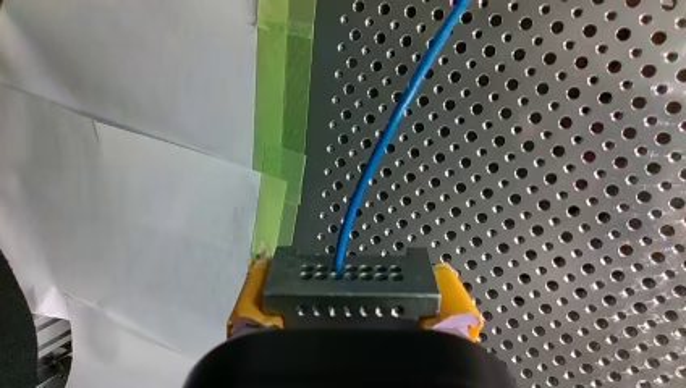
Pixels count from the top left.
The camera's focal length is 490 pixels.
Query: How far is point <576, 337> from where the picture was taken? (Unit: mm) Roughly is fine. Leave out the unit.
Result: 376
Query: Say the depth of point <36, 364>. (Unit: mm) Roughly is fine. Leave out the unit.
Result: 638
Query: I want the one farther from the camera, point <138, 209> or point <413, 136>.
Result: point <138, 209>
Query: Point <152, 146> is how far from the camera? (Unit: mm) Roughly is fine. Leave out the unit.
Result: 479
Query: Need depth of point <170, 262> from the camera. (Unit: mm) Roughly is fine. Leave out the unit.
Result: 521
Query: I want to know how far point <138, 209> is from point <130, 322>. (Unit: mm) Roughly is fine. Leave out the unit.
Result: 156
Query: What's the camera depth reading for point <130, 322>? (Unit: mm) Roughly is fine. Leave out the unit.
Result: 582
